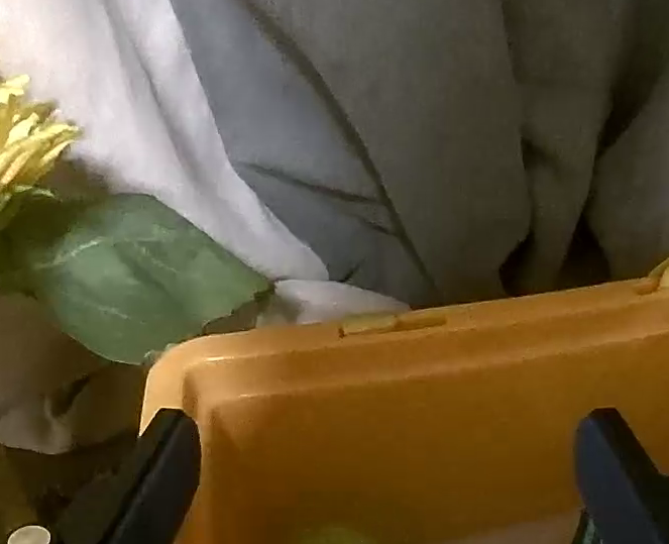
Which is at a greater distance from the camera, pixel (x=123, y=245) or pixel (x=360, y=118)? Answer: pixel (x=360, y=118)
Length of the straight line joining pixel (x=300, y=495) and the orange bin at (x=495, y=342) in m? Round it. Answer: 0.10
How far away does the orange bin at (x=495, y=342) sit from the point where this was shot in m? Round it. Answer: 0.22
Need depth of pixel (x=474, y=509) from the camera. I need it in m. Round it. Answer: 0.27
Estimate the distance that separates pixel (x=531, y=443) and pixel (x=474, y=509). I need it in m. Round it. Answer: 0.05
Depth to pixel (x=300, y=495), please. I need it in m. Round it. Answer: 0.25
